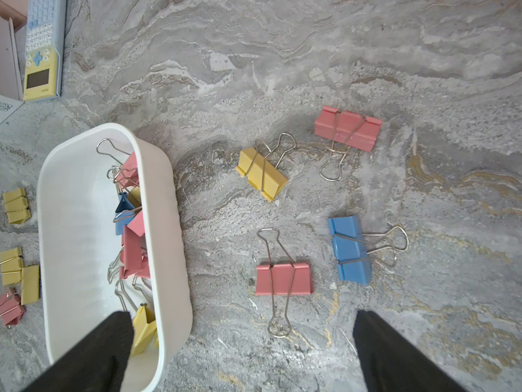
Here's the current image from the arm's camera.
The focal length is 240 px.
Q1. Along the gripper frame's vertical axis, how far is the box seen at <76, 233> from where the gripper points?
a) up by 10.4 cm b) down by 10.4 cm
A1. b)

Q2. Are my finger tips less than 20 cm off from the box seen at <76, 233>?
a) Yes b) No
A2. b)

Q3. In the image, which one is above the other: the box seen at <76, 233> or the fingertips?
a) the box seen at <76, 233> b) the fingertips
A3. a)

